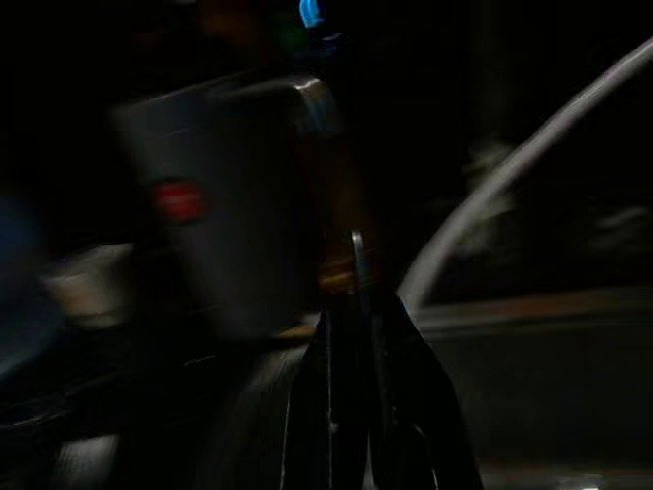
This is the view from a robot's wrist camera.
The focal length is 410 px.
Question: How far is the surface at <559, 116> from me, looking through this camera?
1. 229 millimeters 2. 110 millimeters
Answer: 1. 229 millimeters

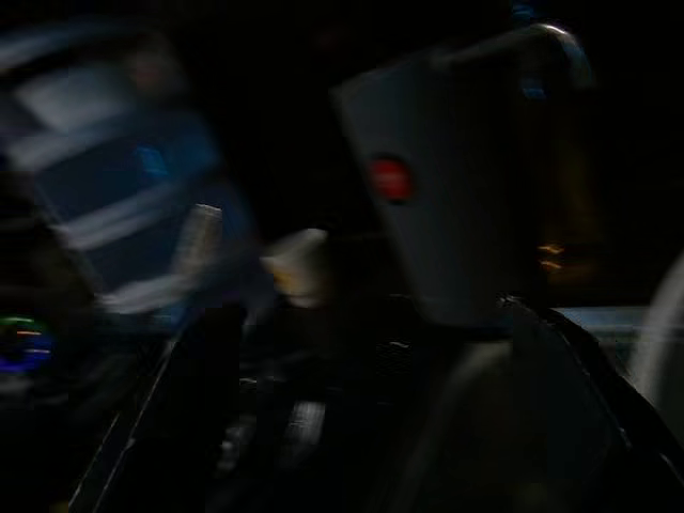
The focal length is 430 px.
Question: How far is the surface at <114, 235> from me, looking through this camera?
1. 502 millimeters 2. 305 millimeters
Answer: 1. 502 millimeters

